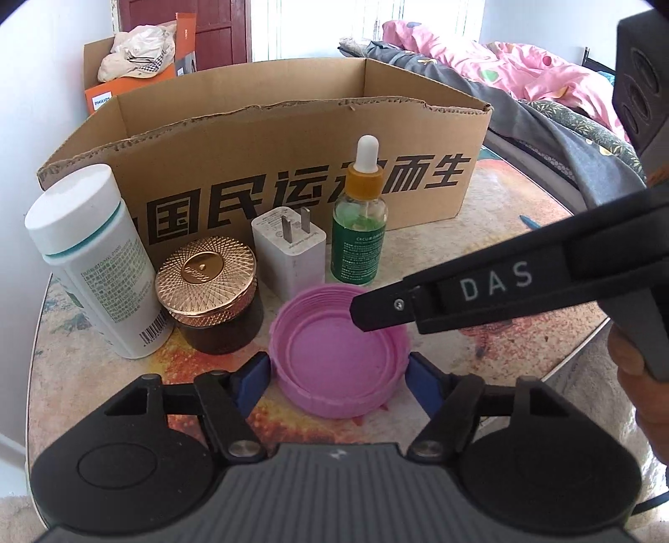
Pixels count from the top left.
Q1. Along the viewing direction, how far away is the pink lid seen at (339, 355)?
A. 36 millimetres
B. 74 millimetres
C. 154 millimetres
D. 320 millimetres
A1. C

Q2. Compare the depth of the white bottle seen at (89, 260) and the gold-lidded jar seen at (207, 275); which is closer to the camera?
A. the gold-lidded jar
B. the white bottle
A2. B

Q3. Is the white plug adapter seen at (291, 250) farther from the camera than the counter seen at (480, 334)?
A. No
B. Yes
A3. A

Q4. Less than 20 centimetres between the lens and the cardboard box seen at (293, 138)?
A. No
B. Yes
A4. B

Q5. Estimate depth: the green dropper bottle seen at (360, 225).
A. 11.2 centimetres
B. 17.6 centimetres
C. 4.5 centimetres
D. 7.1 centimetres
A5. B

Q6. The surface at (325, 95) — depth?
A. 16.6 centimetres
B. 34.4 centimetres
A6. B

